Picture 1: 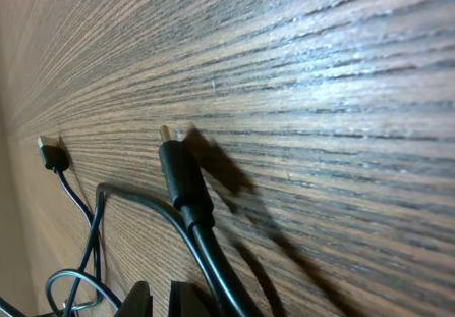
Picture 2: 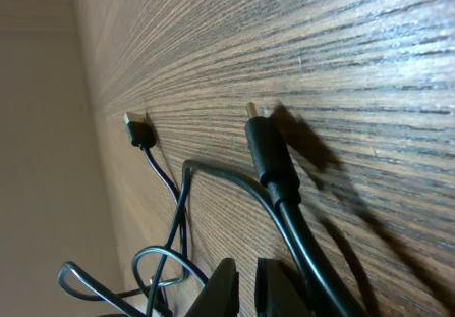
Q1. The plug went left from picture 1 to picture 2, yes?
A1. no

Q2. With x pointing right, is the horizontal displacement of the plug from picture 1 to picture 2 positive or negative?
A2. positive

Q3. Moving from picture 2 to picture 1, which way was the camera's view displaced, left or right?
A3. right

